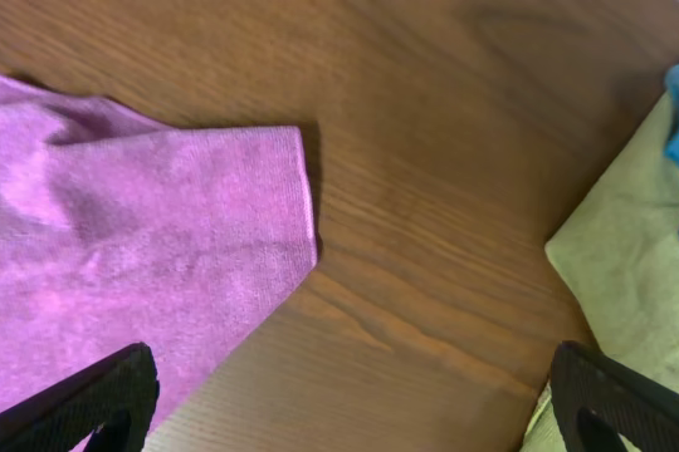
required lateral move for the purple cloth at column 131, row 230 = left
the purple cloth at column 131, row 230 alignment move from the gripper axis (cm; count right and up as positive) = [-13.3, -3.6]
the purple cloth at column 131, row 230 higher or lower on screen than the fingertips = higher
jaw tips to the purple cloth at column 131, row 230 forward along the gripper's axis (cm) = 15.1
